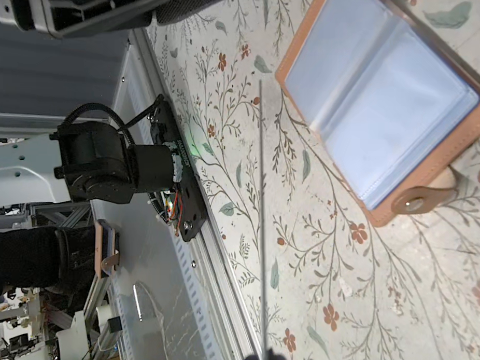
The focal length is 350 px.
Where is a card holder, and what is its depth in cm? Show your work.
Pixel: (394, 108)
Edge pixels: (322, 142), (432, 41)
Apparent span = √((432 − 322)² + (142 − 41)²) = 149 px
Physical span ≈ 9.8 cm
Depth = focal length × physical span / apparent span = 350 × 9.8 / 149 = 23.0 cm
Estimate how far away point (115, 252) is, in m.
0.742
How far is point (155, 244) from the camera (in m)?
0.601
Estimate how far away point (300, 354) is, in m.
0.318
